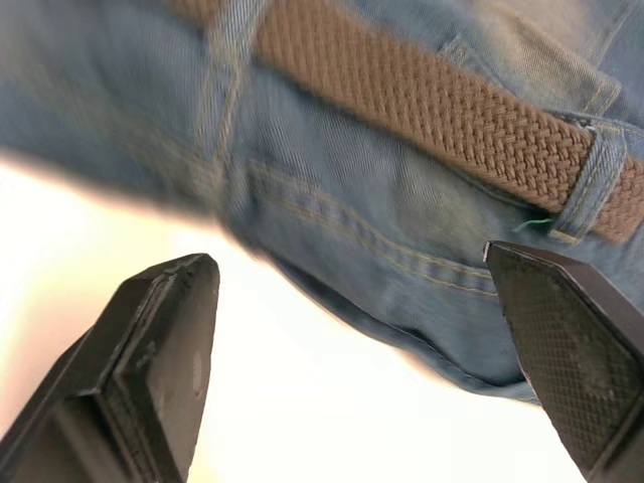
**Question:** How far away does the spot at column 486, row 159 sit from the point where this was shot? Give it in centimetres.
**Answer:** Its depth is about 13.1 centimetres.

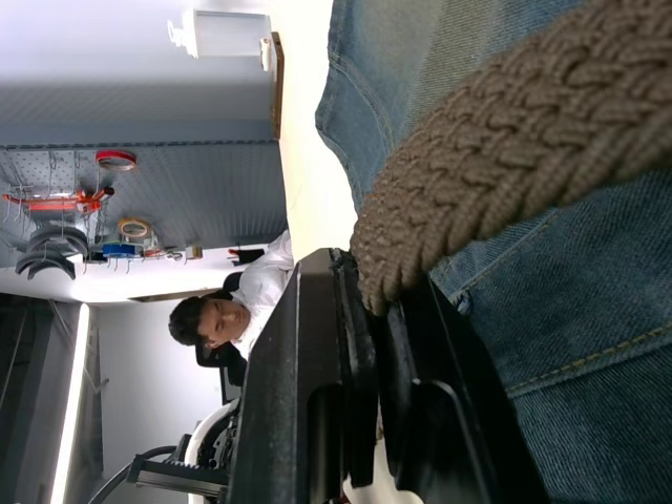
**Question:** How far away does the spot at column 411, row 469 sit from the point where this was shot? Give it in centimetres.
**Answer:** Its depth is about 6.3 centimetres.

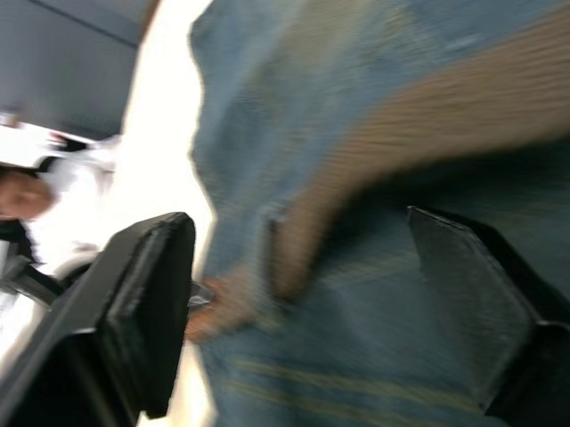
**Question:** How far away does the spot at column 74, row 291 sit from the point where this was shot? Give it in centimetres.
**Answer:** Its depth is about 6.1 centimetres.

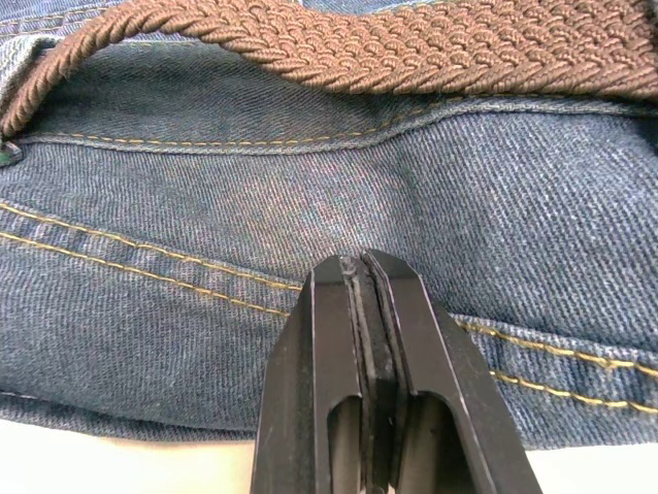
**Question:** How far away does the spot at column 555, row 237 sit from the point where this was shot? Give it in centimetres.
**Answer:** Its depth is about 7.8 centimetres.

